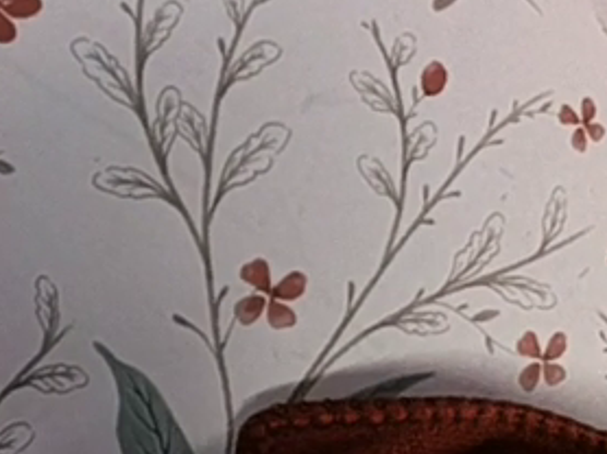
* **the surface at (49, 389) depth (from camera) (centimetres):** 13.0
* **true distance the surface at (156, 230) to the surface at (49, 389) (centimetres):** 3.6
* **depth of the surface at (156, 230) (centimetres):** 13.8
* **distance from camera to the surface at (269, 317) (centimetres):** 14.2
* **spatial distance the surface at (250, 73) to the surface at (415, 46) (centimetres):** 3.7
* **the surface at (250, 73) camera depth (centimetres):** 14.6
* **depth of the surface at (415, 46) (centimetres):** 15.5
* **distance from camera to the surface at (191, 361) (centimetres):** 13.8
